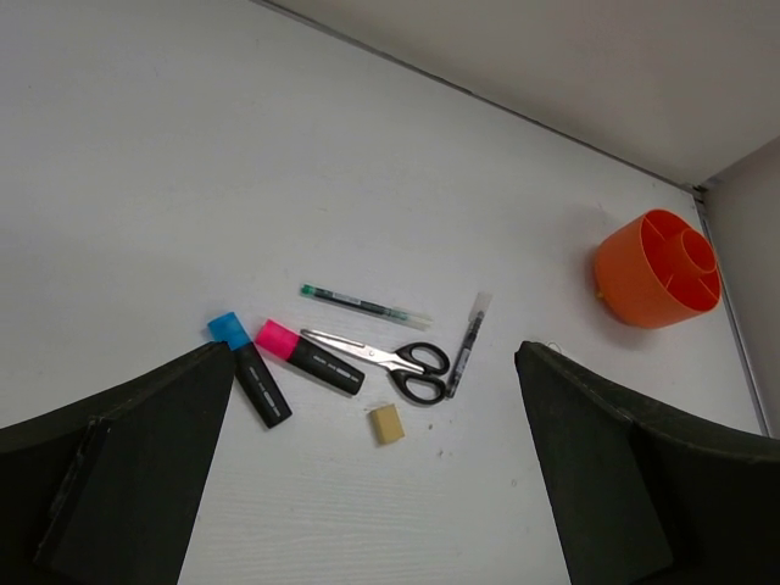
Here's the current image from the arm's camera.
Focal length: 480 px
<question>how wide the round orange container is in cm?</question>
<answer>14.5</answer>
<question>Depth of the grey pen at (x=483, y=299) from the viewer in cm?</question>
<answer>56.2</answer>
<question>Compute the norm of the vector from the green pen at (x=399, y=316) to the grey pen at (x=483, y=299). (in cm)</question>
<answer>12.0</answer>
